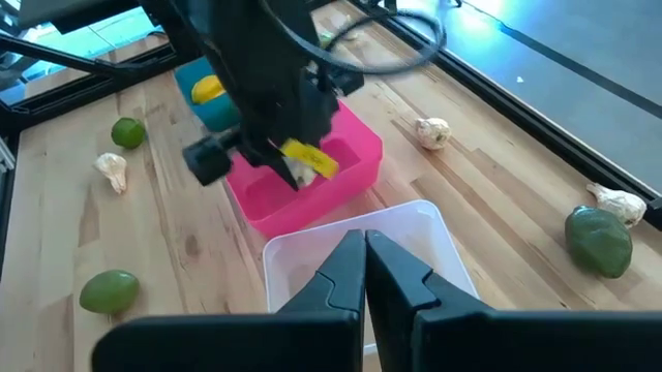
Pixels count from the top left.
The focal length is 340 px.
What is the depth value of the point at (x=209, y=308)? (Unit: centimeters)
About 38.4 cm.
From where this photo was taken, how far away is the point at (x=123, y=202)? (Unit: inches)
About 19.6 in.
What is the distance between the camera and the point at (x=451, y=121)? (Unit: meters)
About 0.498 m.
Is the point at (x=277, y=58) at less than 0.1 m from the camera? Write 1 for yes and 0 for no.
0
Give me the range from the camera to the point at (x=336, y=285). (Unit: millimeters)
About 68 mm.
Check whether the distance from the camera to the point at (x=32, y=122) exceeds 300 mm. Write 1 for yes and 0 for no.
1
